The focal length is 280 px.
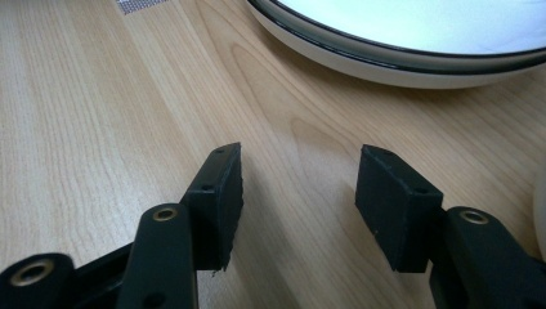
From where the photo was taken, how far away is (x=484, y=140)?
4.87 inches

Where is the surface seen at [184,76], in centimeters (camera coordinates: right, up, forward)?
(-4.4, 4.0, 14.1)

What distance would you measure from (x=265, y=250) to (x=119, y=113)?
9.2 centimetres

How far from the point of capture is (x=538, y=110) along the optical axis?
0.433 feet

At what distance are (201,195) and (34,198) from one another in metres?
0.088

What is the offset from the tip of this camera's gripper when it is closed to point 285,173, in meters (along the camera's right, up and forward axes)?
(-0.004, 0.001, 0.003)

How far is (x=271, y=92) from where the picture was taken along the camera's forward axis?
0.136 m

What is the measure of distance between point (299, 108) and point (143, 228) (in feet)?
0.296

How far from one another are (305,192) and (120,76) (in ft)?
0.361

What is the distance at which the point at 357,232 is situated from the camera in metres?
0.103

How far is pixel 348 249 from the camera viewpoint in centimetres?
10.0

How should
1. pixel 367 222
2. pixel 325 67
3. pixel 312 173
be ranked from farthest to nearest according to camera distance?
pixel 325 67, pixel 312 173, pixel 367 222

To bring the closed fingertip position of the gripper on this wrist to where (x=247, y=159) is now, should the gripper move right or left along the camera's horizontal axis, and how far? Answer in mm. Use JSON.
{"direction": "left", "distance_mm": 19}

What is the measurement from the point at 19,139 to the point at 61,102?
0.024 meters

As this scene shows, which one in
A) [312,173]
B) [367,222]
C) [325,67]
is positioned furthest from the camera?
[325,67]

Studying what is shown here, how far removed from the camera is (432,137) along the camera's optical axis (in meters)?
0.124

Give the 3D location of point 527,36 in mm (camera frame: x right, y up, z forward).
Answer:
(113, 52, 123)

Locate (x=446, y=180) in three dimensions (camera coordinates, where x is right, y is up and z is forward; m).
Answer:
(0.071, -0.011, 0.114)

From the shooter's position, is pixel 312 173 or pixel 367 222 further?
pixel 312 173

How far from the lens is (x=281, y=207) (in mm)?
108

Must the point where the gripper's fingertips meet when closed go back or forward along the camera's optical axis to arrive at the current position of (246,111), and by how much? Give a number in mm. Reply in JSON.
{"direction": "forward", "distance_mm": 18}

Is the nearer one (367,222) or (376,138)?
(367,222)

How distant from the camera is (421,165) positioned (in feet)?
0.384

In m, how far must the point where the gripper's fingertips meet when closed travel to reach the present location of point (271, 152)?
0.015

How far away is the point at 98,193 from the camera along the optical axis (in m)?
0.110

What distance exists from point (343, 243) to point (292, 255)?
1.9cm

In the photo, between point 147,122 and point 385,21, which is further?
point 385,21
